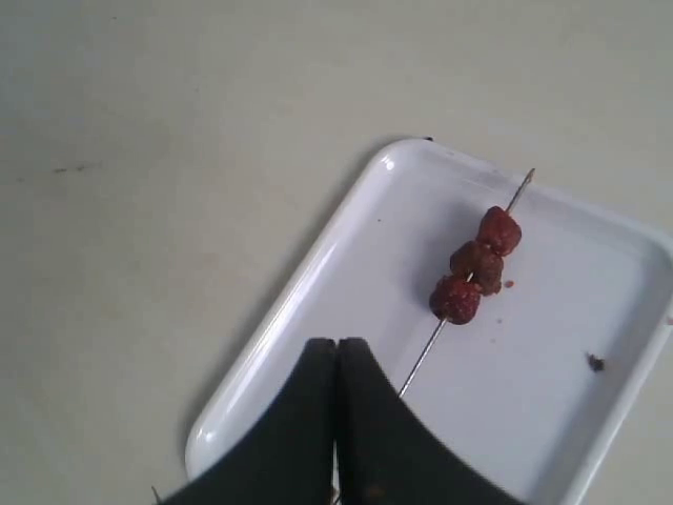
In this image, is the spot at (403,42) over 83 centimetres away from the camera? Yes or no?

no

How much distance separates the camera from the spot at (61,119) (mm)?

Its depth is about 511 millimetres.

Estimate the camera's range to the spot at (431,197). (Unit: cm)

Depth: 33.8 centimetres.

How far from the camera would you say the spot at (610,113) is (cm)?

It's about 32.3 centimetres away.

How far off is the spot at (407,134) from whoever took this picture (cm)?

Around 36.6 centimetres.

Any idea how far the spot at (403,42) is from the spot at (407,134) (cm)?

Around 8.3 centimetres, point to point.

